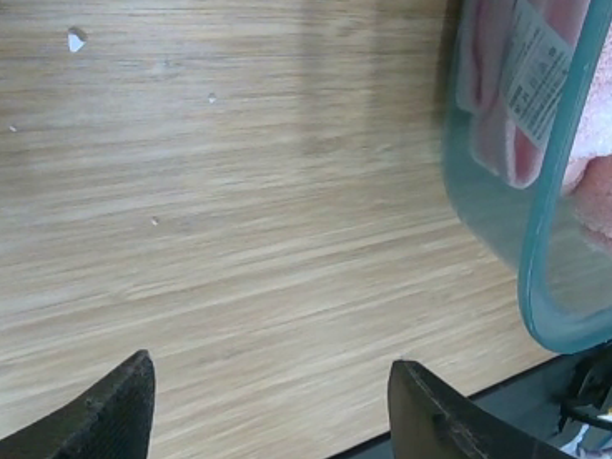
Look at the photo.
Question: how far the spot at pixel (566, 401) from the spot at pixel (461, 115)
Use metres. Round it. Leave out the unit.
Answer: 0.31

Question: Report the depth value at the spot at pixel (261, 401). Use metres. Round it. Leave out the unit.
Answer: 0.28

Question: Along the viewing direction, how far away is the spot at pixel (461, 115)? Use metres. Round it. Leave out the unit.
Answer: 0.28

